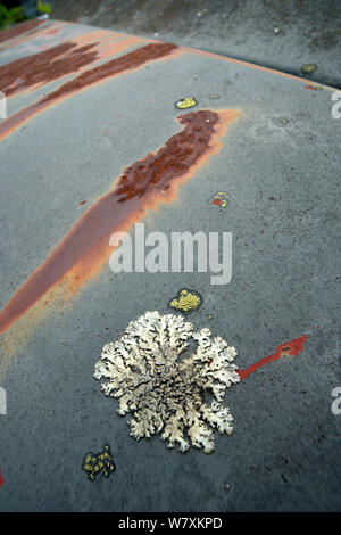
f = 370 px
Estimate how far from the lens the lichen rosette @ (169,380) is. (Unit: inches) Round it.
7 inches, roughly.
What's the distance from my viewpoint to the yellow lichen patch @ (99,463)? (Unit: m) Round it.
I'd estimate 0.17 meters.
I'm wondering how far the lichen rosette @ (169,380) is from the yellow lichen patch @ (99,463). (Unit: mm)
Roughly 48 millimeters.
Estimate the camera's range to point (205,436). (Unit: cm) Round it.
Somewhere near 17 centimeters.
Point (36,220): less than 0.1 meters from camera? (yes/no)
No
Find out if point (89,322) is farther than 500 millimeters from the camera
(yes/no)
No
